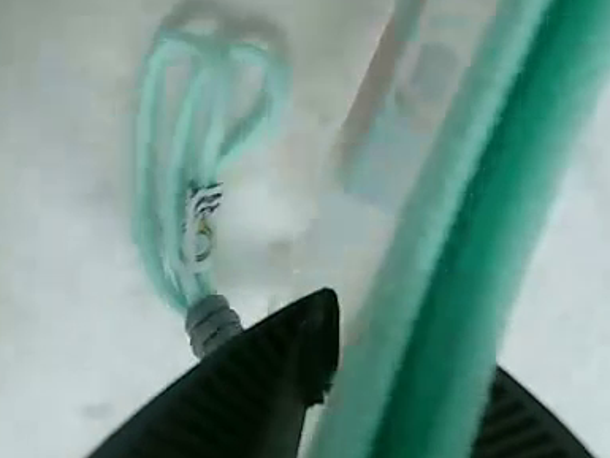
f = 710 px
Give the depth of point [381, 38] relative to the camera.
21 cm

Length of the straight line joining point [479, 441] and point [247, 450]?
3 cm

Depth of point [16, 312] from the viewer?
25 cm

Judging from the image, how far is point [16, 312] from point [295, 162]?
10 cm

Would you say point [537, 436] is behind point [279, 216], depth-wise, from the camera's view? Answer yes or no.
No

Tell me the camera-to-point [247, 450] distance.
9 cm

